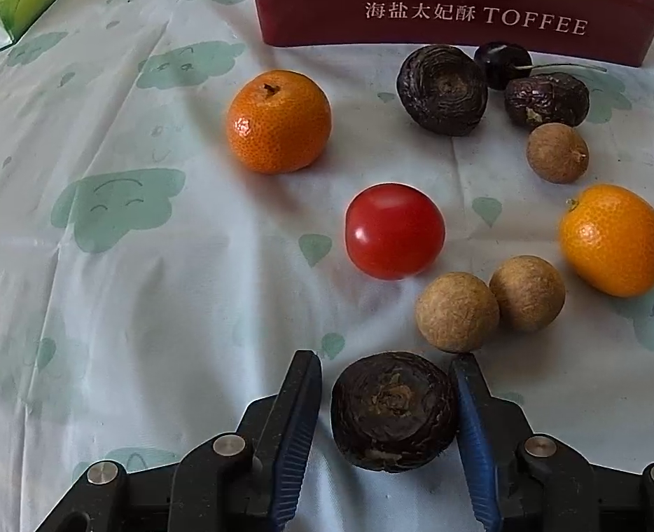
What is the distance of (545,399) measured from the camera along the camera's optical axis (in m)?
0.116

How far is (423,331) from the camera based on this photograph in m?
0.121

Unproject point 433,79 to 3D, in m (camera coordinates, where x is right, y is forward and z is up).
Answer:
(0.041, 0.155, 0.074)

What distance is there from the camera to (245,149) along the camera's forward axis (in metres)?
0.152

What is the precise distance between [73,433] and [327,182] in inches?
5.27

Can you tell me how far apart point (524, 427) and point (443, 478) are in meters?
0.041

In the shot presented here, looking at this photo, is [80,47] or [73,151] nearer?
[73,151]

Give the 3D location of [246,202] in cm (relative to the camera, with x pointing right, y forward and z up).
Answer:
(-3.1, 16.2, 2.4)

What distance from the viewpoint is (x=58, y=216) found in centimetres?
17.2

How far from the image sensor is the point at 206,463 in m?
0.072

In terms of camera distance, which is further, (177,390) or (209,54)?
(209,54)

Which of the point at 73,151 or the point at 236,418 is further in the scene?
the point at 73,151

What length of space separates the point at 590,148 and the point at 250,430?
17.7 centimetres

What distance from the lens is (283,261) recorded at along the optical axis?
0.487 ft

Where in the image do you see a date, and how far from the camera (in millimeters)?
[547, 100], 145 millimeters

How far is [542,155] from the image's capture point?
143 millimetres

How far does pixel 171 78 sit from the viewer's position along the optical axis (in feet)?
0.683

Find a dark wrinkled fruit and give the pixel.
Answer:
[393,410]

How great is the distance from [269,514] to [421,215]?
3.63 inches

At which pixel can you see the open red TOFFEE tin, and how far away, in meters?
(454, 9), 0.181 meters

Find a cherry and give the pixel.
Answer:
[501, 63]

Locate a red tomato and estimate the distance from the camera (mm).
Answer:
[395, 231], 124 mm
